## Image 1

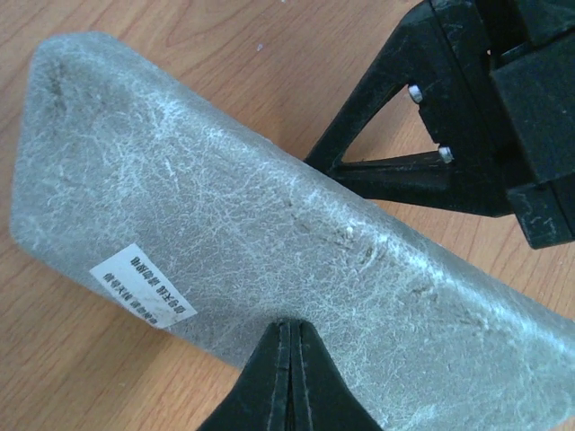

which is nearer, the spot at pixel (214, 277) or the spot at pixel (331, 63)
spot at pixel (214, 277)
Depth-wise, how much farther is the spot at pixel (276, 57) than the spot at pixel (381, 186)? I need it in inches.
1.8
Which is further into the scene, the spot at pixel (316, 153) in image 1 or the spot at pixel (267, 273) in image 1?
spot at pixel (316, 153) in image 1
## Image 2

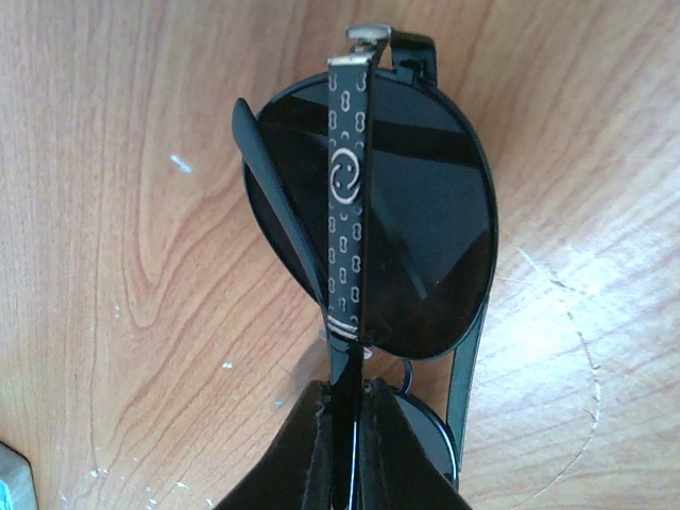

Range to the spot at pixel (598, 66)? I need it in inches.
2.7
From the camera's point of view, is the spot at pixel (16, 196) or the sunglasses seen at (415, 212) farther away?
spot at pixel (16, 196)
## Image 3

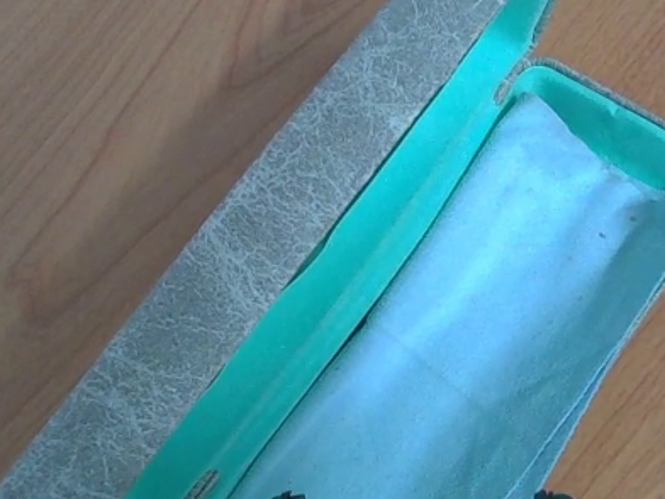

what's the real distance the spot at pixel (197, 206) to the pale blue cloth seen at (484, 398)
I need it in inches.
4.0
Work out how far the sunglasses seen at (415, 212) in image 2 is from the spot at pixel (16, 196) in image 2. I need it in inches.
5.5
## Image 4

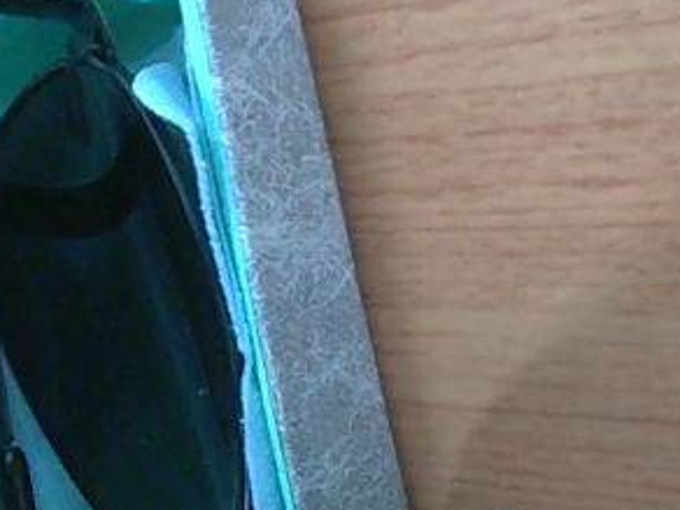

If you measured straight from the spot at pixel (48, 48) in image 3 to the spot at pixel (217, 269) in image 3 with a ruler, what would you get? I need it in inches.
6.5
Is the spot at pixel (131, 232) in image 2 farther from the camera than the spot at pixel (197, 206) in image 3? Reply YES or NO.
NO
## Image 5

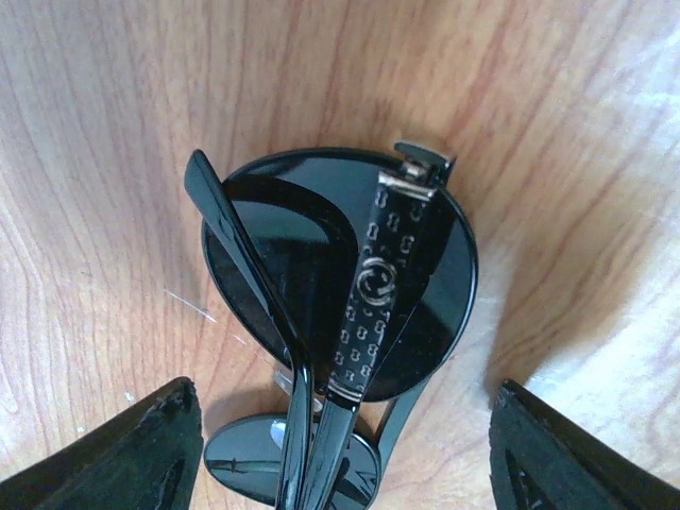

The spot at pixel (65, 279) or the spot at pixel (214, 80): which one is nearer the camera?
spot at pixel (214, 80)
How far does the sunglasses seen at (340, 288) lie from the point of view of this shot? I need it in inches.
3.2
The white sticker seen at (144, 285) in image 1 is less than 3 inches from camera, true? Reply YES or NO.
NO
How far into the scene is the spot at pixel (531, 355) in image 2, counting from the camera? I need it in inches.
4.1
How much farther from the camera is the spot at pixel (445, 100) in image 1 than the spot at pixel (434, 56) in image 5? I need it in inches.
1.3
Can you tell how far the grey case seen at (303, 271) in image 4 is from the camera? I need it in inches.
3.7
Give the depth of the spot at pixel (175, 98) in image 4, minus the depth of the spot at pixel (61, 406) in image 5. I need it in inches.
-2.6
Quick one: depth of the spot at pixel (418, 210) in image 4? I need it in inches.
3.8
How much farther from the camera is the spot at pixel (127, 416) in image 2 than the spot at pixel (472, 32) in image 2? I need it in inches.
5.0
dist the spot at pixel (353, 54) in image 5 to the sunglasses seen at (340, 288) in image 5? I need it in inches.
1.7
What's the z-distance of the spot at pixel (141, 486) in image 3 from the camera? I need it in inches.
4.5
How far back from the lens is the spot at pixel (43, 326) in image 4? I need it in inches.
4.1
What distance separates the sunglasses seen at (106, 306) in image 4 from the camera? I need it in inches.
3.9
